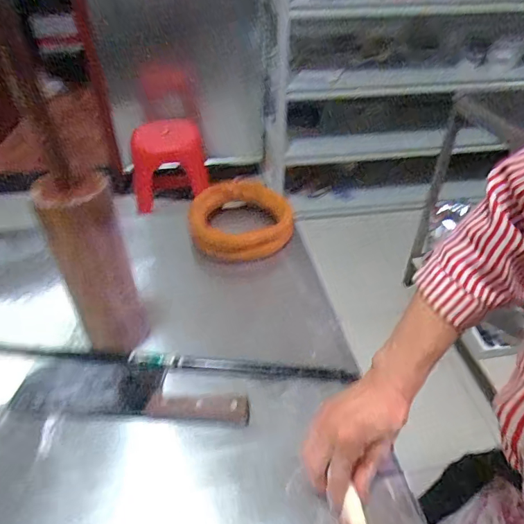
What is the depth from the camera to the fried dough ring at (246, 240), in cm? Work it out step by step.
Edges: (188, 220), (294, 220)
True size across the line of sight ≈ 19.1 cm
Size in the image = 294 - 188 = 106 px
Focal length ≈ 420 px
Depth = focal length · true size / size in the image = 420 · 19.1 / 106 = 75.7 cm
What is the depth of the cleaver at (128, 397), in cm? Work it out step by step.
Edges: (19, 386), (247, 397)
True size across the line of sight ≈ 27.7 cm
Size in the image = √((247 - 19)² + (397 - 386)²) = 228 px
Depth = focal length · true size / size in the image = 420 · 27.7 / 228 = 51.0 cm
